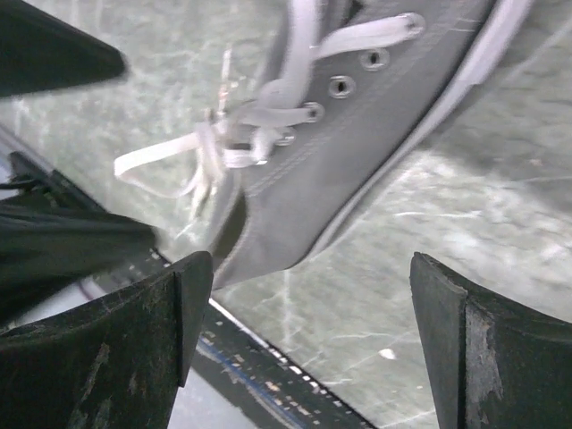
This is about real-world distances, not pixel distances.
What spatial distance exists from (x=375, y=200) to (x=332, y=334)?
0.12 meters

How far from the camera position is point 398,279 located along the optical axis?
8.91 inches

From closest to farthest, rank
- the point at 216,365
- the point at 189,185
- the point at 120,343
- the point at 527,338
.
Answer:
the point at 527,338 → the point at 120,343 → the point at 189,185 → the point at 216,365

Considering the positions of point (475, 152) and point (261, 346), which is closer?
point (475, 152)

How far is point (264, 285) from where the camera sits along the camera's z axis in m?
0.31

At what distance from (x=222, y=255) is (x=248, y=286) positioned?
11.5 centimetres

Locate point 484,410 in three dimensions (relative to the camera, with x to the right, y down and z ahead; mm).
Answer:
(41, 41, 76)

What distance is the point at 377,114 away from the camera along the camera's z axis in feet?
0.50

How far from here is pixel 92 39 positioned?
164 millimetres

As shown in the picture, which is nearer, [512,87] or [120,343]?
[120,343]

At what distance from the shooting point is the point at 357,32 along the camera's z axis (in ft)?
0.45

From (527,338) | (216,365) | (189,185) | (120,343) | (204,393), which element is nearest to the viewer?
(527,338)

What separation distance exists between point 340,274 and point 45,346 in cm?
20.4

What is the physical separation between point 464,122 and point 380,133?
47mm

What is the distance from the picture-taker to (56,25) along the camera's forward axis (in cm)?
15.5

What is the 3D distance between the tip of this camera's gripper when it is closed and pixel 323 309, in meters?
0.14

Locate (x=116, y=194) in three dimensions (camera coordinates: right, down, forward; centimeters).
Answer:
(-16.7, -2.0, 40.3)

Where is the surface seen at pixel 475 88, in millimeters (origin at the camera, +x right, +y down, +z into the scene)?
(84, -56, 164)

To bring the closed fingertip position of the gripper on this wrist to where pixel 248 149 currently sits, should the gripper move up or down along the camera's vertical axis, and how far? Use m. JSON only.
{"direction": "up", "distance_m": 0.047}

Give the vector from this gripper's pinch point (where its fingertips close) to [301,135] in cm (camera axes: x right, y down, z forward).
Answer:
(-0.3, -5.1, 1.3)

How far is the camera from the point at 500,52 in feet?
0.49

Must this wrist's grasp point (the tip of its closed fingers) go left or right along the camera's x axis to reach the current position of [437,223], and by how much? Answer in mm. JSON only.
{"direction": "right", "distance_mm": 71}

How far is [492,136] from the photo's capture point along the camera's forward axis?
0.17m

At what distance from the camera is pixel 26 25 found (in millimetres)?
150

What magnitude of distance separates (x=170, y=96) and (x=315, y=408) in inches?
10.90

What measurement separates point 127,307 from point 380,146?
11.5 centimetres
